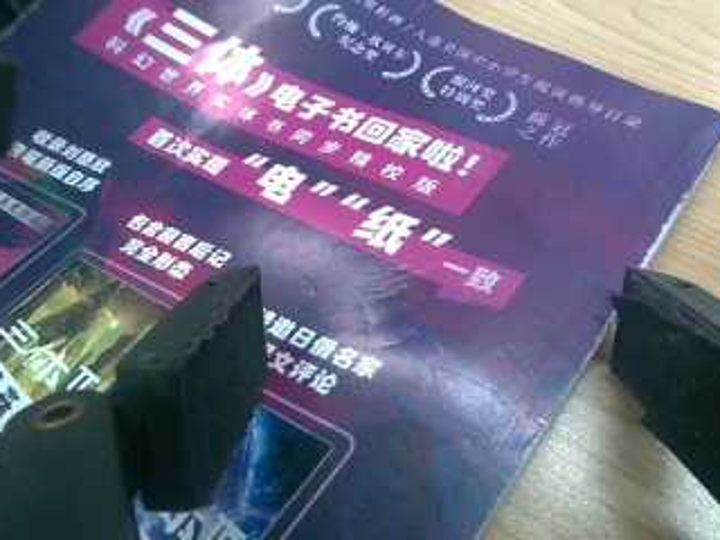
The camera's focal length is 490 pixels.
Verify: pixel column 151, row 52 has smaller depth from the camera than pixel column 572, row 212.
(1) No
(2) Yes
(1) No
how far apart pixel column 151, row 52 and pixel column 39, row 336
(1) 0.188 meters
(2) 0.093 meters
(2) 0.093 meters
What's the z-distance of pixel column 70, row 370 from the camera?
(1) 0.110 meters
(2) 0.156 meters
(1) 0.110 meters
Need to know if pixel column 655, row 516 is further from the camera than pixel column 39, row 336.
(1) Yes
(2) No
(2) No
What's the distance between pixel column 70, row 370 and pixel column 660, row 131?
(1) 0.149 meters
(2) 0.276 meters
(1) 0.149 meters
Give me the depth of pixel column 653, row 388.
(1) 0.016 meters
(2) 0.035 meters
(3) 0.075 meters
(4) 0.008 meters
(3) 0.075 meters
